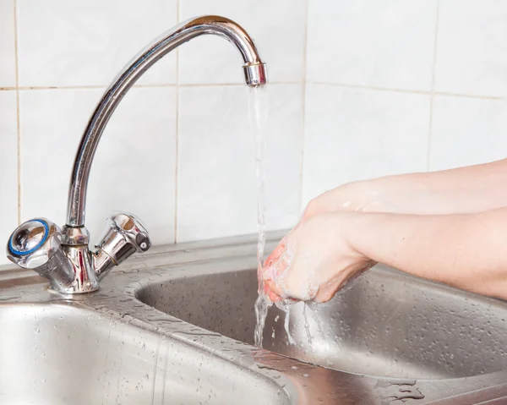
What is the length of the curved faucet spout at its widest or tallest, whichever is longer, in m? Number only. -> 0.27
